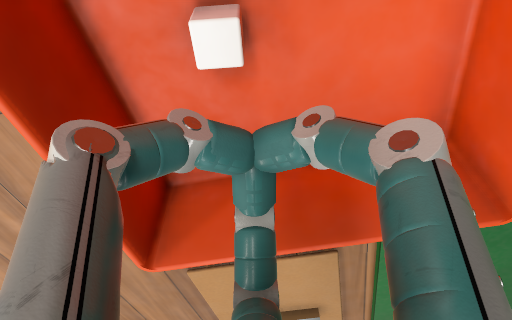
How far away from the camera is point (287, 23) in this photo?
277 mm

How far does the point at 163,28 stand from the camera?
0.277 meters

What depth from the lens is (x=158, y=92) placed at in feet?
1.043

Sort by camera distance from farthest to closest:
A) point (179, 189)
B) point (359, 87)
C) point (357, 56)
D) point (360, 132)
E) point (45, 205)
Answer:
point (179, 189), point (359, 87), point (357, 56), point (360, 132), point (45, 205)

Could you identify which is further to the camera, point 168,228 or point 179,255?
point 168,228

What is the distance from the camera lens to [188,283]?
59.5 centimetres

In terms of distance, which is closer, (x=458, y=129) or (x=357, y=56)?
(x=357, y=56)

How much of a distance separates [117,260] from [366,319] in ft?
2.627

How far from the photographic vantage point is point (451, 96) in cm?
32.9

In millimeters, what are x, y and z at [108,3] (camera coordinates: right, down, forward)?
(-124, -132, 262)

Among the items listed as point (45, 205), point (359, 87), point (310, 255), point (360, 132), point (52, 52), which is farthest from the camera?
point (310, 255)

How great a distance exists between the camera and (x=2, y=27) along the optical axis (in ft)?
0.642

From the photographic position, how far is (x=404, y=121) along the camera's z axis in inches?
3.23

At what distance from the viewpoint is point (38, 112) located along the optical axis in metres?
0.213

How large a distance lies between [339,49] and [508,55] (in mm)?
131

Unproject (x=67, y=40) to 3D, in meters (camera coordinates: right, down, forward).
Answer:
(-0.154, -0.098, 0.256)

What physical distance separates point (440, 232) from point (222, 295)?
0.618 m

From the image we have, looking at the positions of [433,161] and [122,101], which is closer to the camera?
[433,161]

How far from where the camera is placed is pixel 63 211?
2.38 inches

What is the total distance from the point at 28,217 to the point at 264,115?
289 millimetres

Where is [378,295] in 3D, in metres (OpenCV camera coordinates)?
(0.919, 1.017, 2.342)

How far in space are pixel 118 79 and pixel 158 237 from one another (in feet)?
0.561
